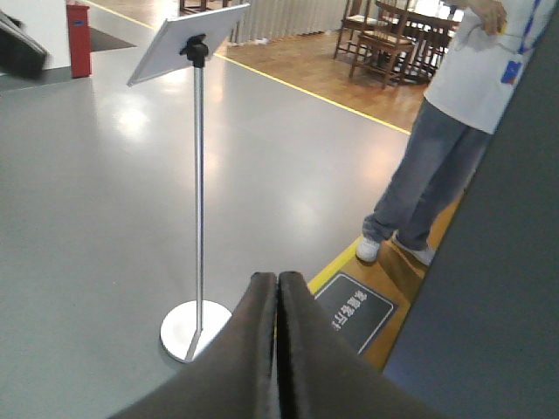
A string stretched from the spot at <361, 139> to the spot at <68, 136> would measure seven feet.
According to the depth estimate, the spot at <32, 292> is six feet from the camera.
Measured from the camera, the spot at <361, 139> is eleven feet away.
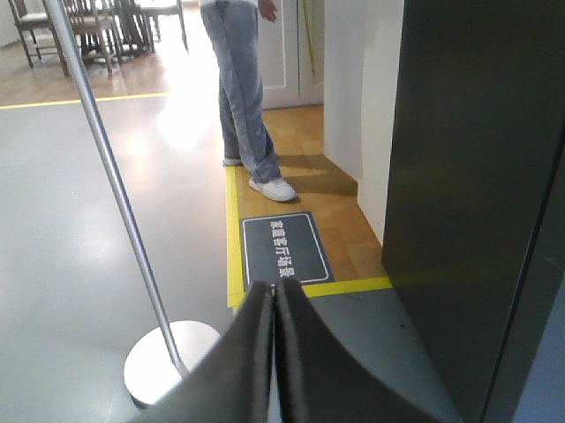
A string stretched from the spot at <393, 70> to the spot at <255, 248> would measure three feet.
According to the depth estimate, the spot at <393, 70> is four feet from the camera.
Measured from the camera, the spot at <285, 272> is five feet away.
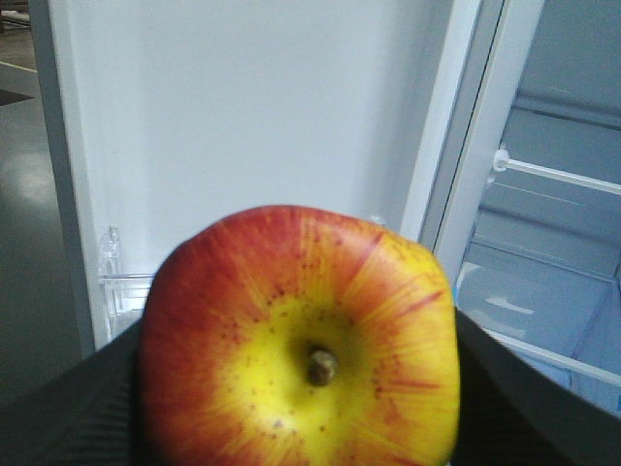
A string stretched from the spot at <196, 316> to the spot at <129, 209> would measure one foot.
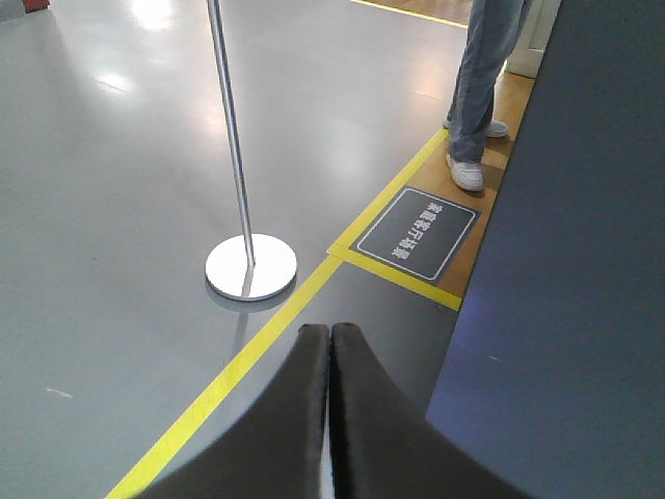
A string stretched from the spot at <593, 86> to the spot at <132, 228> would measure five feet.
